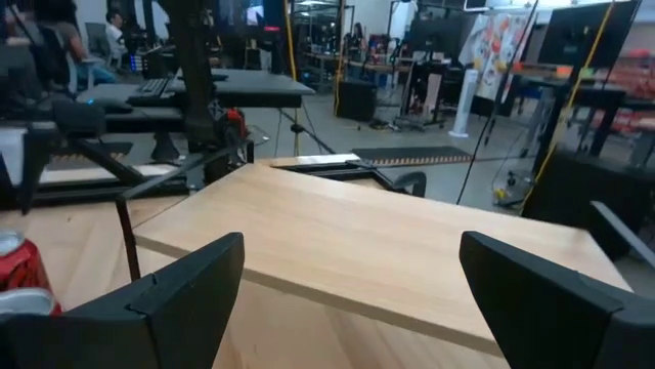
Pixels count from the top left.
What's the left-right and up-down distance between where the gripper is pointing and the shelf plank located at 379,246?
right 0.038 meters / down 0.098 meters

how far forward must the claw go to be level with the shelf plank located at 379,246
0.163 meters

